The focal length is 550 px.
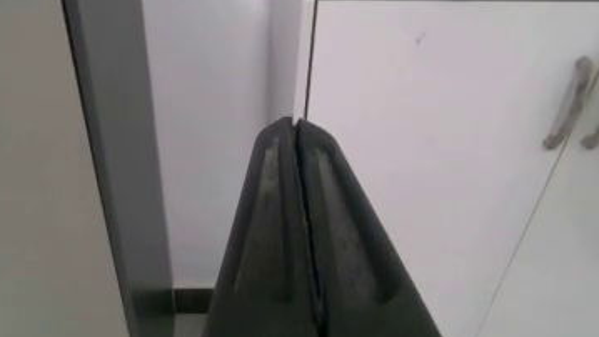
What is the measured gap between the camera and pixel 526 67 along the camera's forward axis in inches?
18.20

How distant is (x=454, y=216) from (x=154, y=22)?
0.431m

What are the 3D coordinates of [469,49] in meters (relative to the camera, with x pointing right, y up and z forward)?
(0.135, 0.096, 0.448)

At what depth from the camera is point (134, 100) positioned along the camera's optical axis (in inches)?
24.23

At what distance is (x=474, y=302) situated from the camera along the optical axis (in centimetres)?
67.0

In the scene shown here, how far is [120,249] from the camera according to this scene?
1.811ft

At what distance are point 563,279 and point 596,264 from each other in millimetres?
39

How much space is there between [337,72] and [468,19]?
10.7 cm

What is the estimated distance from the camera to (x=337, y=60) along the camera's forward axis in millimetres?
445

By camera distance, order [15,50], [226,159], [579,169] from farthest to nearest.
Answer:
[226,159], [579,169], [15,50]

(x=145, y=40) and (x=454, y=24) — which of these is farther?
(x=145, y=40)

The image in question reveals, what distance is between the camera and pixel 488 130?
1.645 feet

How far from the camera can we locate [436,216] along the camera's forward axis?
56.6 centimetres

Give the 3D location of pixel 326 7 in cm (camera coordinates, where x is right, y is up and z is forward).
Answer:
(1.9, 12.3, 41.8)

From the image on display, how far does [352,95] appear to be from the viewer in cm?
46.5

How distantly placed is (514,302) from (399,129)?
0.320 m

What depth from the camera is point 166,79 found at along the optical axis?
73.6 cm

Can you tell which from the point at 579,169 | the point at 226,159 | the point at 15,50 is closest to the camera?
the point at 15,50

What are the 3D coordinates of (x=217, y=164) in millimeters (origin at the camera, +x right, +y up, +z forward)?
(-129, 7, 845)

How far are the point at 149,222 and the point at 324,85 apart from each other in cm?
37.6

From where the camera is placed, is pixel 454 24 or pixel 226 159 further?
pixel 226 159

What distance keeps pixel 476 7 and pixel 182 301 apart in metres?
0.757

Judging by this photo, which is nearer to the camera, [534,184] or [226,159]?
[534,184]
